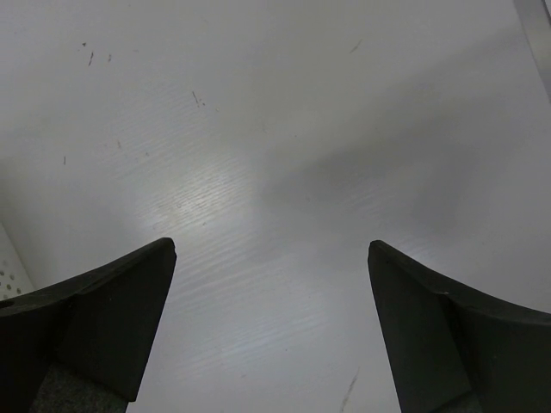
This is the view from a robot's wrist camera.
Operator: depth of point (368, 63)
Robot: about 24.3 cm
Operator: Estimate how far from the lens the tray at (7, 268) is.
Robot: about 27.2 cm
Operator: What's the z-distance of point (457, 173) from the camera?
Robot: about 25.0 cm
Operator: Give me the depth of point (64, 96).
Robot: about 25.7 cm
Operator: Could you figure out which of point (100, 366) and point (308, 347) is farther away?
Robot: point (308, 347)
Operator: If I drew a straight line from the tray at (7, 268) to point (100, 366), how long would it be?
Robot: about 25.1 cm
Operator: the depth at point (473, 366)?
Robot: about 6.8 cm
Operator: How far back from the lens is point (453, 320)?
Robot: about 7.6 cm
